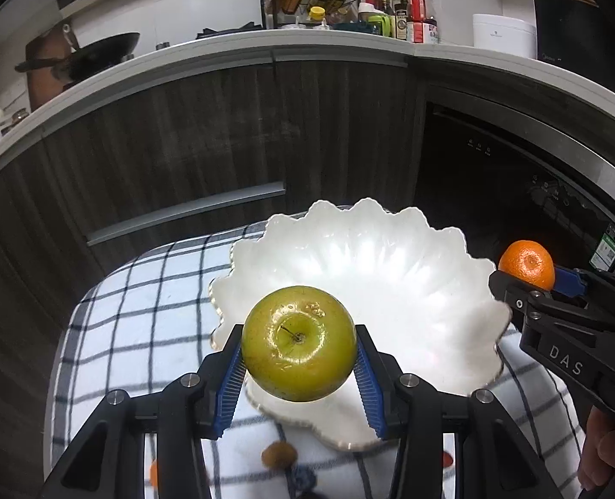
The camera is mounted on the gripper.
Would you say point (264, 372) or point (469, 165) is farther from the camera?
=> point (469, 165)
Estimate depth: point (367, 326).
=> ~26cm
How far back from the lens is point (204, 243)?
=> ~38cm
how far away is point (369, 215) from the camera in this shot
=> ~33cm
